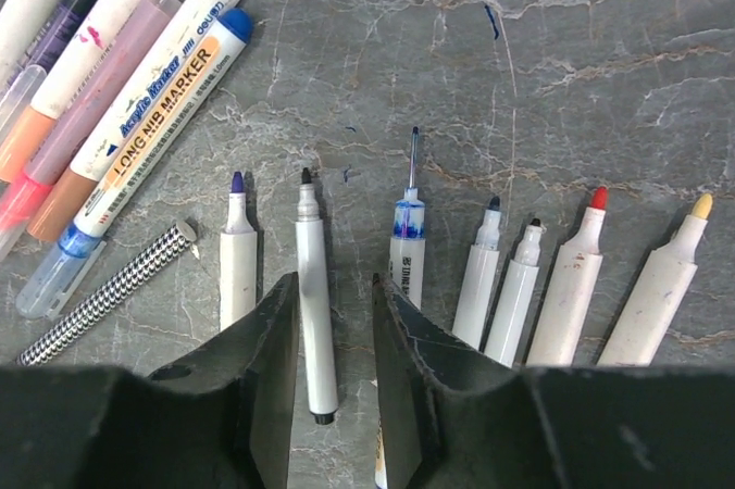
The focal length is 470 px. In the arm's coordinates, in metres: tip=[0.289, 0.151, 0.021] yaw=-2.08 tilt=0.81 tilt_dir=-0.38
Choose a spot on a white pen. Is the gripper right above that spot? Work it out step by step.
White pen: at (239, 236)
Spot straight below the gripper: (341, 275)
Offset right in the image ≈ -0.033 m
Offset up in the image ≈ 0.015 m
Image right, in the arm's axes = (cos(yaw), sin(yaw)) = (cos(-2.08), sin(-2.08)) = (-0.487, -0.873)
Image up, in the arm's axes = (-sin(yaw), cos(yaw)) = (0.873, -0.487)
Move = offset right × image right + offset up × image up = -0.033 × (-0.487, -0.873) + 0.015 × (0.873, -0.487) = (0.029, 0.022) m
Goal = tip + move = (0.289, 0.151) + (0.029, 0.022) = (0.318, 0.173) m
Distance to move = √(0.029² + 0.022²) = 0.036 m
Lined up (within 0.02 m)? 0.036 ≥ 0.02, so no
